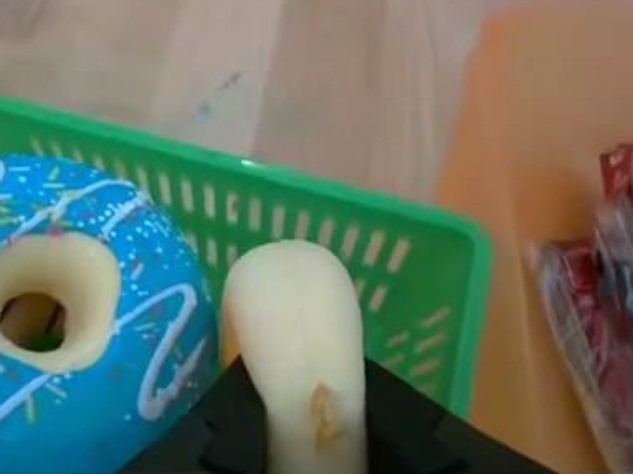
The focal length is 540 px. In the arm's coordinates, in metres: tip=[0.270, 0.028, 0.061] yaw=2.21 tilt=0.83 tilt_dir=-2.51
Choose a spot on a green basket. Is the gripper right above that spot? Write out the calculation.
Green basket: pixel (415, 271)
Spot straight below the gripper: (295, 361)
Gap right in the picture ≈ 0.037 m
Gap up in the picture ≈ 0.033 m
Picture right, in the arm's axes = (cos(yaw), sin(yaw)) = (cos(2.21), sin(2.21)) = (-0.597, 0.803)
Picture up, in the arm's axes = (-sin(yaw), cos(yaw)) = (-0.803, -0.597)
Move = gap right × picture right + gap up × picture up = 0.037 × (-0.597, 0.803) + 0.033 × (-0.803, -0.597) = (-0.049, 0.010) m
Goal = tip + move = (0.270, 0.028) + (-0.049, 0.010) = (0.221, 0.038) m
Distance to move = √((-0.049)² + 0.010²) = 0.050 m
Lined up (within 0.02 m)? 0.050 ≥ 0.02, so no
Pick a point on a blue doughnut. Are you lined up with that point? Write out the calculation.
Blue doughnut: pixel (2, 322)
Spot straight below the gripper: (295, 361)
Gap right in the picture ≈ -0.060 m
Gap up in the picture ≈ 0.008 m
Picture right, in the arm's axes = (cos(yaw), sin(yaw)) = (cos(2.21), sin(2.21)) = (-0.597, 0.803)
Picture up, in the arm's axes = (-sin(yaw), cos(yaw)) = (-0.803, -0.597)
Move = gap right × picture right + gap up × picture up = -0.060 × (-0.597, 0.803) + 0.008 × (-0.803, -0.597) = (0.029, -0.053) m
Goal = tip + move = (0.270, 0.028) + (0.029, -0.053) = (0.299, -0.025) m
Distance to move = √(0.029² + (-0.053)²) = 0.060 m
Lined up (within 0.02 m)? 0.060 ≥ 0.02, so no
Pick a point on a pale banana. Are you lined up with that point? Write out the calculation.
Pale banana: pixel (293, 398)
Spot straight below the gripper: (295, 361)
Gap right in the picture ≈ -0.003 m
Gap up in the picture ≈ -0.015 m
Picture right, in the arm's axes = (cos(yaw), sin(yaw)) = (cos(2.21), sin(2.21)) = (-0.597, 0.803)
Picture up, in the arm's axes = (-sin(yaw), cos(yaw)) = (-0.803, -0.597)
Move = gap right × picture right + gap up × picture up = -0.003 × (-0.597, 0.803) + (-0.015) × (-0.803, -0.597) = (0.014, 0.007) m
Goal = tip + move = (0.270, 0.028) + (0.014, 0.007) = (0.284, 0.035) m
Distance to move = √(0.014² + 0.007²) = 0.016 m
Lined up (within 0.02 m)? 0.016 < 0.02, so yes
